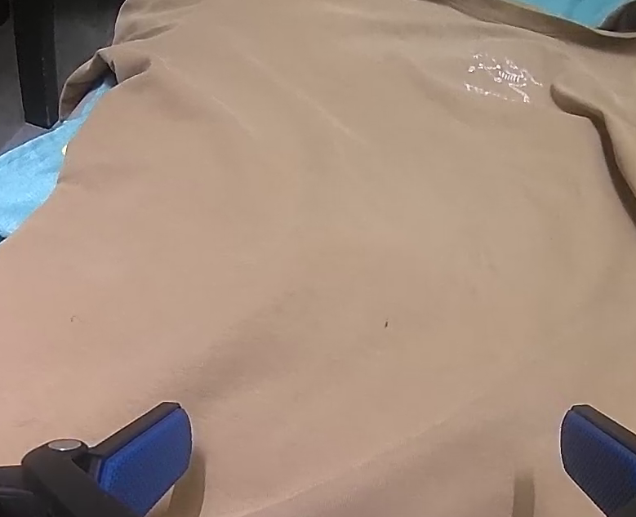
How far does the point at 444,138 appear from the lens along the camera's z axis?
12.16 inches

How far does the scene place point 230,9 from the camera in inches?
14.89

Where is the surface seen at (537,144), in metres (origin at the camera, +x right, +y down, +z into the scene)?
(0.122, -0.064, 0.324)

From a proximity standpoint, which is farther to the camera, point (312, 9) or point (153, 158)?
point (312, 9)

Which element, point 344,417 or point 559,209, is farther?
point 559,209

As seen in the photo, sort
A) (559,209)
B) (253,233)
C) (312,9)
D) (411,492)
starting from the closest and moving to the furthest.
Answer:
1. (411,492)
2. (253,233)
3. (559,209)
4. (312,9)

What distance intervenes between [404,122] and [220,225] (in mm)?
124

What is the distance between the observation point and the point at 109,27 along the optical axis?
1078 millimetres

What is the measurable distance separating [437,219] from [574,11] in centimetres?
40.1

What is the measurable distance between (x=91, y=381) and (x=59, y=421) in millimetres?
18

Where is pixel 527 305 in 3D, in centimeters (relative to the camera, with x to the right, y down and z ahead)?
(8.5, 1.9, 23.9)

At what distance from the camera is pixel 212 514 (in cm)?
16.3

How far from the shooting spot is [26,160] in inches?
10.60

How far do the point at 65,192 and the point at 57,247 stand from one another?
3.4cm

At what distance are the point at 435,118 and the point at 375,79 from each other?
4.2cm

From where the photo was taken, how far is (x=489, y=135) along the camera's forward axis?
324mm

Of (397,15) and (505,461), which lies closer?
(505,461)

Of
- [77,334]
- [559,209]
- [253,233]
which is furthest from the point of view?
[559,209]

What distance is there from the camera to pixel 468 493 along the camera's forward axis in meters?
0.18

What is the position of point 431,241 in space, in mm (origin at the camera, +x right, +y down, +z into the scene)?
(47, -7, 254)

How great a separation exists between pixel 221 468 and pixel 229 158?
139 millimetres

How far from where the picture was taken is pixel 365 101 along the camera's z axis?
315 mm

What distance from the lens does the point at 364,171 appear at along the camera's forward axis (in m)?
0.28
